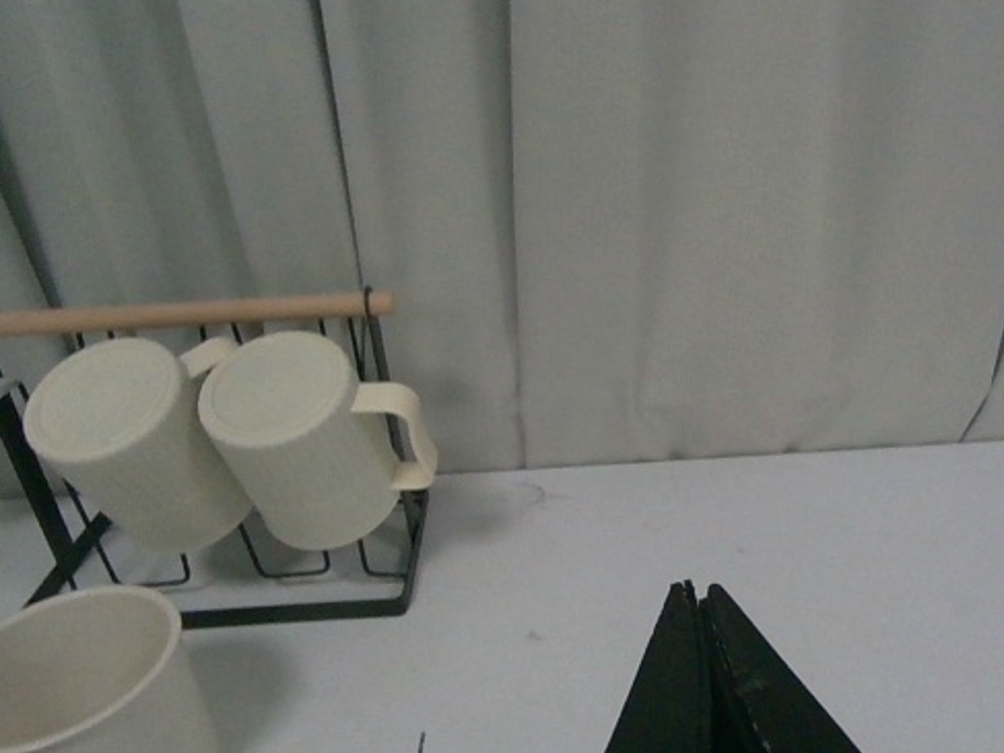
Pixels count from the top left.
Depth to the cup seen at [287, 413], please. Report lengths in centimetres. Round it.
39
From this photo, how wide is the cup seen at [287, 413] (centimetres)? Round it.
9
